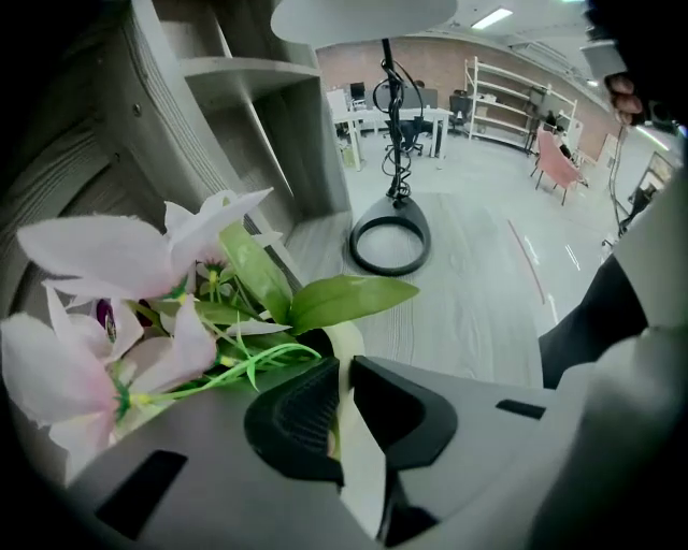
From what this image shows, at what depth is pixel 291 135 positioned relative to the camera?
0.769ft

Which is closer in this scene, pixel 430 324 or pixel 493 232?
pixel 430 324

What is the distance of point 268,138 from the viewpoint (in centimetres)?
23.7

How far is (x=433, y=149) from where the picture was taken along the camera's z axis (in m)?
1.819

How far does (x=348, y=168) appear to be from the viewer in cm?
213.9

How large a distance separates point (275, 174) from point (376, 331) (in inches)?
13.69

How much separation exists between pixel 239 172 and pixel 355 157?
220.2 cm

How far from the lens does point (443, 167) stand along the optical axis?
178.4 centimetres

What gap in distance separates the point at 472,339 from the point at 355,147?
2.325 meters

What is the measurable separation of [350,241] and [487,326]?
0.831ft

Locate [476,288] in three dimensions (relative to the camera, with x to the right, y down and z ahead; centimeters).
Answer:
(19.8, 1.9, 20.4)

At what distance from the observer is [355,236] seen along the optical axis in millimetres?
294

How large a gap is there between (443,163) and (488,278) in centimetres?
257.5

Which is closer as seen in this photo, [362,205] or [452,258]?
[452,258]

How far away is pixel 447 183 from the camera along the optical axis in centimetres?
155.7

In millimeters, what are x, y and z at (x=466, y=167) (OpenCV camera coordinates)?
(1719, -1542, 1726)

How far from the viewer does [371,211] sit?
320 millimetres

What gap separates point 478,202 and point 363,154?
284.4 cm

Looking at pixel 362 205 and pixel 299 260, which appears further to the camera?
pixel 362 205

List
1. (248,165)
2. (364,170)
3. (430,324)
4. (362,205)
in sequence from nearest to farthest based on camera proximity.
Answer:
(430,324), (248,165), (362,205), (364,170)

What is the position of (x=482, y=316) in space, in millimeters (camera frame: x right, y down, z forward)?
(190, 57, 182)

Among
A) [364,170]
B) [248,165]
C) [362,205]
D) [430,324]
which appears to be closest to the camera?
[430,324]

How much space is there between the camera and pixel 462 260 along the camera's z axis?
0.235 meters
